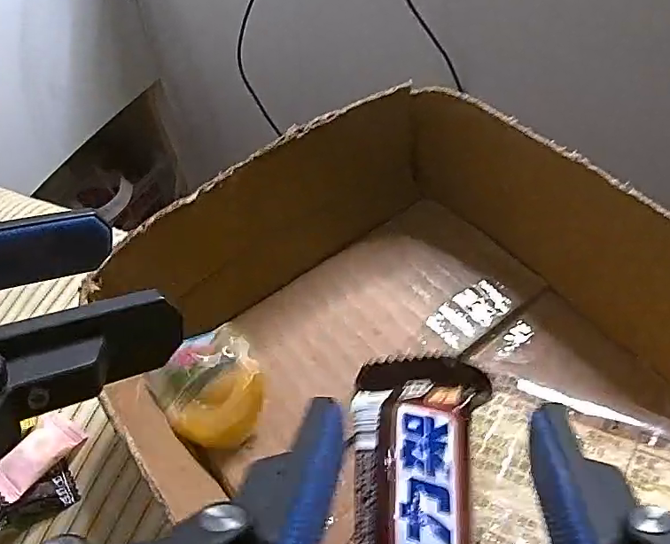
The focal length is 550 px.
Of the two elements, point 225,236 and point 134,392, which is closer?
point 134,392

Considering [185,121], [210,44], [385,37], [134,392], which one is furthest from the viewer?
[185,121]

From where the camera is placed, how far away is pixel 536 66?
407mm

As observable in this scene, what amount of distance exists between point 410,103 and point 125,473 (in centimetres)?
19.3

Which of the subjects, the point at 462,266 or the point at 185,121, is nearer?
the point at 462,266

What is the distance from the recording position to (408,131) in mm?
234

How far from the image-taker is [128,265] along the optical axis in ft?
0.623

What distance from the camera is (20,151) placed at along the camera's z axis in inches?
20.72

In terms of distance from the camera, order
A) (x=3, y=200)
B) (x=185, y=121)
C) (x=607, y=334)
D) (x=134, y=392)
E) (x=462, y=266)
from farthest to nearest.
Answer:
(x=185, y=121)
(x=3, y=200)
(x=462, y=266)
(x=607, y=334)
(x=134, y=392)

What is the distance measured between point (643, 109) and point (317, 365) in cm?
35.1

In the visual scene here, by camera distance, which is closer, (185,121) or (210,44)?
(210,44)

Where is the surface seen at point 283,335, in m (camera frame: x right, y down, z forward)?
(-0.021, 0.026, 0.222)

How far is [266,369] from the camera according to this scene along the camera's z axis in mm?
212

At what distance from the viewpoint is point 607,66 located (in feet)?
1.225

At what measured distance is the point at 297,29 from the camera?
492 millimetres

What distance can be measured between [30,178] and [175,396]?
1.616ft

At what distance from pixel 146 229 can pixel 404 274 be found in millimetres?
107

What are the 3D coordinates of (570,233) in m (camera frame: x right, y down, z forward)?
(0.089, -0.015, 0.194)

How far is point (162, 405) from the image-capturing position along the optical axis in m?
0.184

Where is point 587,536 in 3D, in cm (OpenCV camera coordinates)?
(3.5, 3.9, 6.7)

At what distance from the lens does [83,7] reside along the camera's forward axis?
0.523 meters

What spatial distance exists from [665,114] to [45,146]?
24.77 inches

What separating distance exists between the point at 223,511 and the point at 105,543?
0.453ft
